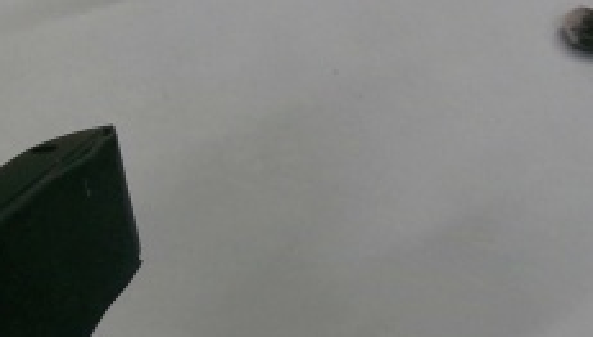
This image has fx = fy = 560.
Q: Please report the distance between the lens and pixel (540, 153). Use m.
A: 0.186 meters
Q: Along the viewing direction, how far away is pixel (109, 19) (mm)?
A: 224 millimeters
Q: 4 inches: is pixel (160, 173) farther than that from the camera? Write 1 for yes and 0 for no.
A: 1
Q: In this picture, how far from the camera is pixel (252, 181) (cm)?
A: 18.3 centimeters
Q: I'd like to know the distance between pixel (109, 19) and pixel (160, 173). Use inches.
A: 2.9 inches
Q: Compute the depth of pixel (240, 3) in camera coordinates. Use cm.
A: 22.7 centimeters
